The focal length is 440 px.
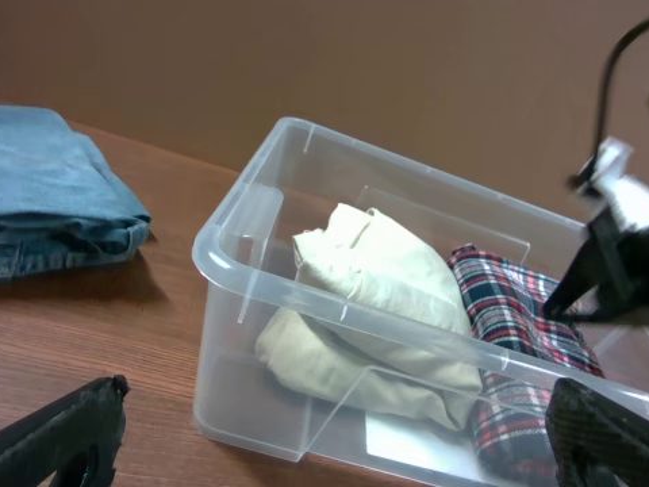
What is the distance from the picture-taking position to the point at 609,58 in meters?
0.515

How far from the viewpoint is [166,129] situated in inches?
22.40

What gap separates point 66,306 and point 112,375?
0.071 meters

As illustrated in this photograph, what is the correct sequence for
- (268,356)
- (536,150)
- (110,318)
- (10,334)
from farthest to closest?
1. (536,150)
2. (110,318)
3. (10,334)
4. (268,356)

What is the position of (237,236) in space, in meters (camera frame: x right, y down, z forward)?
(-0.048, -0.004, 0.244)

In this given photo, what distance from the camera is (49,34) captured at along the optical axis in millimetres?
512

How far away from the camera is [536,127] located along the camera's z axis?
56.2 cm

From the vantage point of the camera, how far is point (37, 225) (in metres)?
0.311

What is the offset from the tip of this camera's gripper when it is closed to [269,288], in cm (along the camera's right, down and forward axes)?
(-2.8, -1.3, 11.1)

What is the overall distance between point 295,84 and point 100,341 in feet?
1.219

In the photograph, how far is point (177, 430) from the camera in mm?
263

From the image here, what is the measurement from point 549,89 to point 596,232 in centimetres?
32.2

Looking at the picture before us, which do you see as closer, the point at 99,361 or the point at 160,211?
the point at 99,361

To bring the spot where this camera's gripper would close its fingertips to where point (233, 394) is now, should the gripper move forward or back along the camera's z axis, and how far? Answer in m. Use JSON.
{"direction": "forward", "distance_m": 0.158}

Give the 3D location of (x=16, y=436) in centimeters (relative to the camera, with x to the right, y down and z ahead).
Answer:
(-4.7, 3.0, 6.9)

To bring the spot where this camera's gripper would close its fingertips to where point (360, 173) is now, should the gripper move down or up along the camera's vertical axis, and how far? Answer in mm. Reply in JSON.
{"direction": "up", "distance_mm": 103}

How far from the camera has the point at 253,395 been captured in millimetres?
253

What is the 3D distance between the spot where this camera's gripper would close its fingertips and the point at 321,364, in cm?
14.6

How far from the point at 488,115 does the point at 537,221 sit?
6.98 inches

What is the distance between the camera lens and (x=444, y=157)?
587 millimetres

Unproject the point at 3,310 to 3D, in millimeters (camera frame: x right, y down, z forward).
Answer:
(-213, 44, 296)

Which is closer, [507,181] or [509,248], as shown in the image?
[509,248]

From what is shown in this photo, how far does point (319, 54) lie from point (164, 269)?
311 mm

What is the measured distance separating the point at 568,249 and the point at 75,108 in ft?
1.994

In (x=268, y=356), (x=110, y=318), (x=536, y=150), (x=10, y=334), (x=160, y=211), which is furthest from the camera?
(x=536, y=150)

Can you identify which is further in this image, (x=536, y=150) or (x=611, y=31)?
(x=536, y=150)

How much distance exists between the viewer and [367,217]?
1.361 ft
